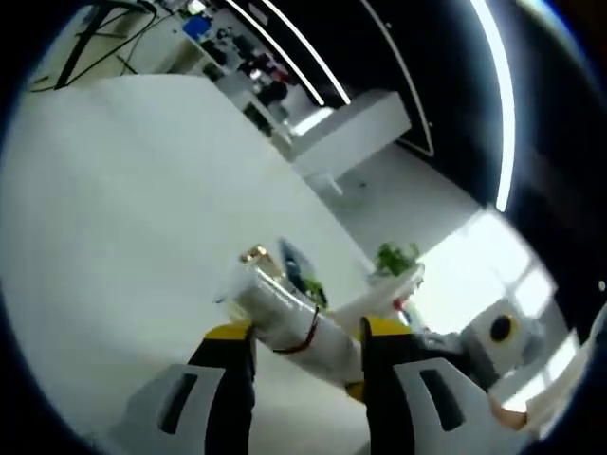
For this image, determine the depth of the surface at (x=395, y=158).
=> around 3.52 meters
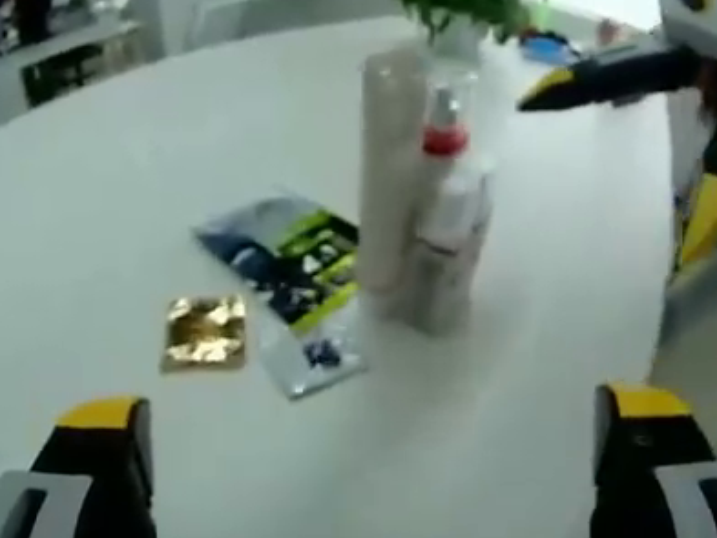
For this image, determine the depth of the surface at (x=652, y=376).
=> around 0.24 meters
